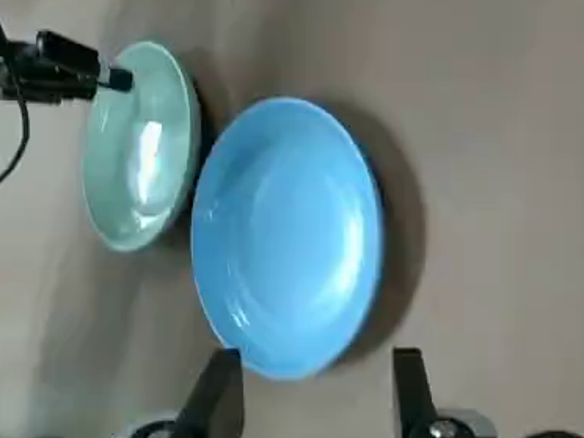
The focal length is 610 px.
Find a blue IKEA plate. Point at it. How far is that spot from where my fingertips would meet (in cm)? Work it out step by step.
Where the fingertips would meet: pixel (318, 372), depth ≈ 15.6 cm
Blue IKEA plate: pixel (289, 231), depth ≈ 45.7 cm
Forward = object depth − fingertip depth = 45.7 − 15.6 = 30.1 cm
Right of the fingertips ≈ -3.8 cm
Down from the fingertips ≈ -0.1 cm
Distance = √(forward² + right² + down²) = √(30.1² + (-3.8)² + (-0.1)²) = 30.3 cm
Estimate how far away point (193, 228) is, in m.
0.498
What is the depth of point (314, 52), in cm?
45.9
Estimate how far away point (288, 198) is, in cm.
46.0
